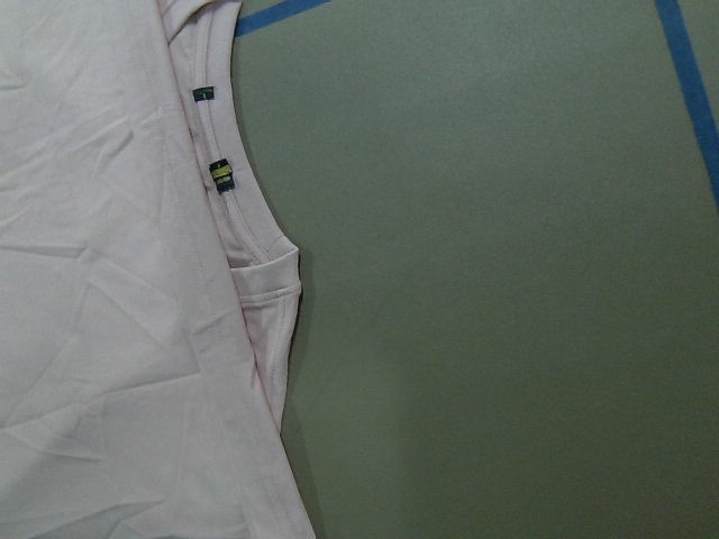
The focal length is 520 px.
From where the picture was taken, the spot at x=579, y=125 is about 10.3 inches away.
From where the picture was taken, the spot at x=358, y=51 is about 11.3 inches away.
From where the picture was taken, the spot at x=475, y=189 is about 10.7 inches away.
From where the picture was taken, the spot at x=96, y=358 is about 12.4 inches away.
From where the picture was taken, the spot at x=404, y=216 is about 11.0 inches away.
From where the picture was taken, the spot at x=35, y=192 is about 13.0 inches away.
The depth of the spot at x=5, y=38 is 13.4 inches.
